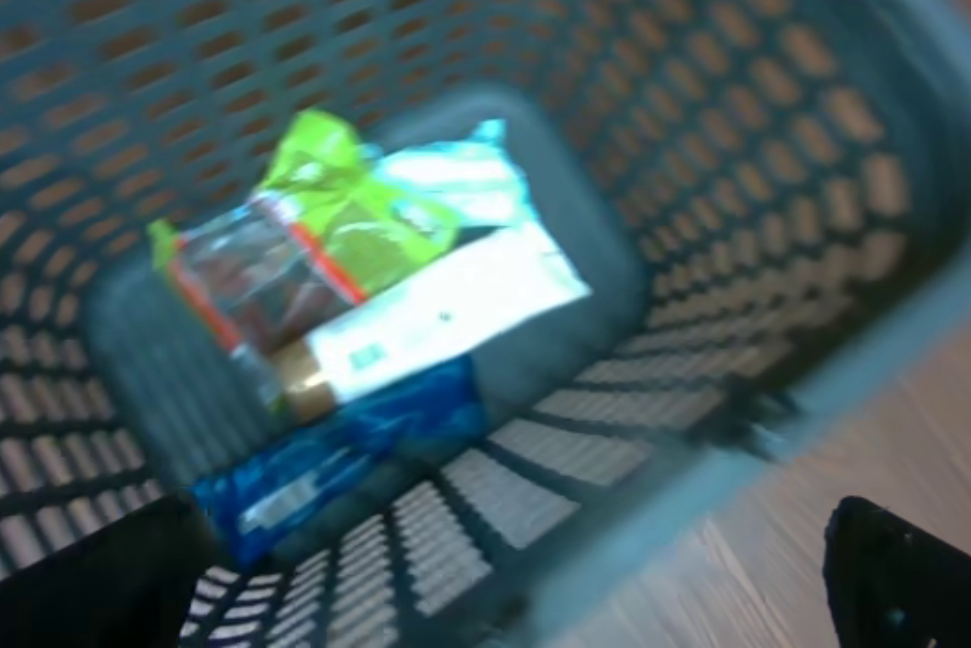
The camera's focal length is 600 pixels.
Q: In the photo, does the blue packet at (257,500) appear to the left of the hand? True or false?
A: true
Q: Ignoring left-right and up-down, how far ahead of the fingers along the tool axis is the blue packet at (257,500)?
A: 20.0 cm
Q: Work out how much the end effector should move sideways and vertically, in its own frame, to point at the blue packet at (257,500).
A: left by 14.6 cm, down by 18.1 cm
